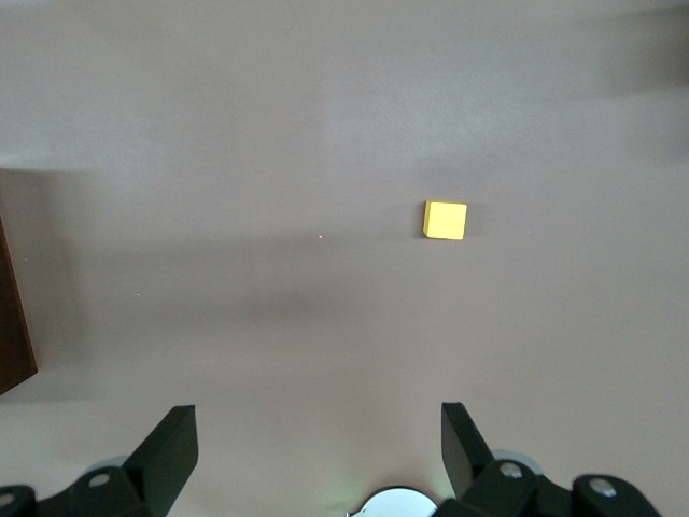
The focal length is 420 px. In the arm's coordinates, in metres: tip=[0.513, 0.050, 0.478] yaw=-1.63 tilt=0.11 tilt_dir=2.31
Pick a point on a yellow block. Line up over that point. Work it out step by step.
Yellow block: pixel (446, 215)
Where the gripper would land: (361, 237)
Offset right in the image ≈ 0.118 m
Offset up in the image ≈ 0.037 m
Image right, in the arm's axes = (cos(yaw), sin(yaw)) = (cos(-1.63), sin(-1.63)) = (-0.059, -0.998)
Image up, in the arm's axes = (-sin(yaw), cos(yaw)) = (0.998, -0.059)
Move = offset right * image right + offset up * image up = 0.118 * (-0.059, -0.998) + 0.037 * (0.998, -0.059) = (0.030, -0.120) m
New position = tip + move = (0.513, 0.050) + (0.030, -0.120) = (0.543, -0.070) m
Length of the move = sqrt(0.030^2 + (-0.120)^2) = 0.124 m
Lined up already (within 0.02 m)? 0.124 >= 0.02, so no
